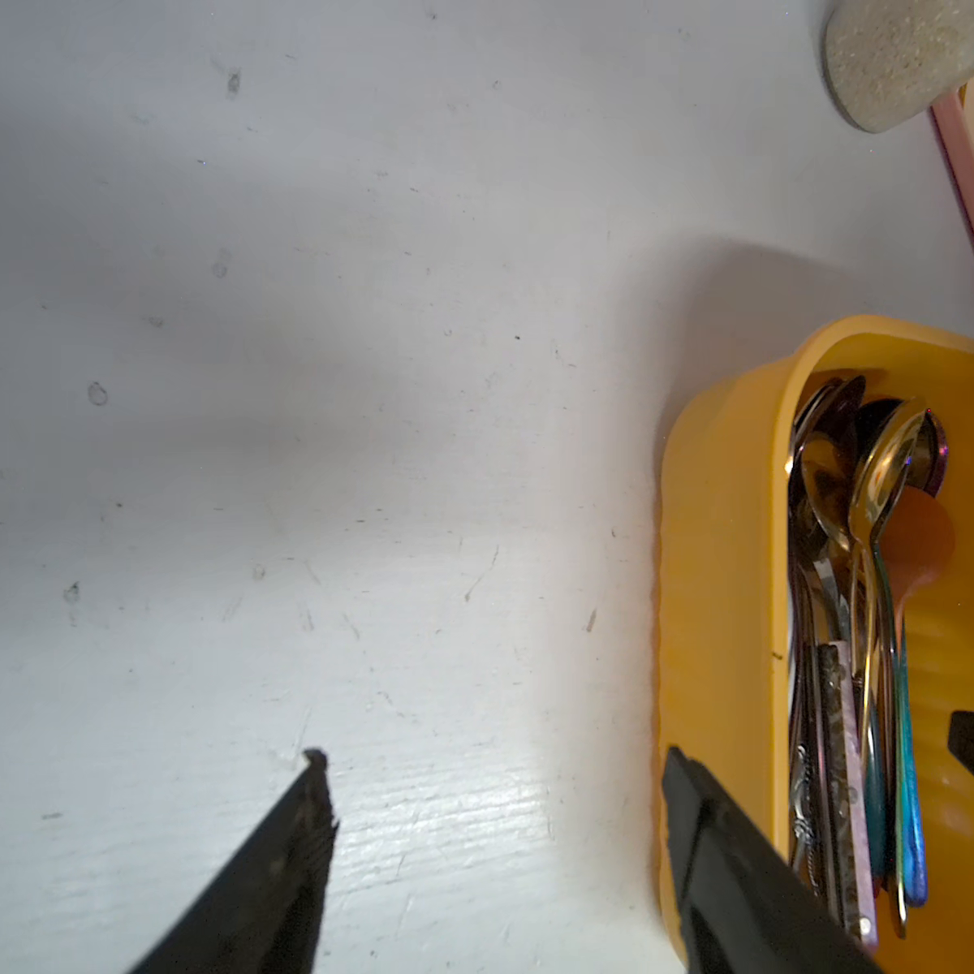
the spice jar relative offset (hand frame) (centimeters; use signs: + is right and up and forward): (+18, +14, +23)
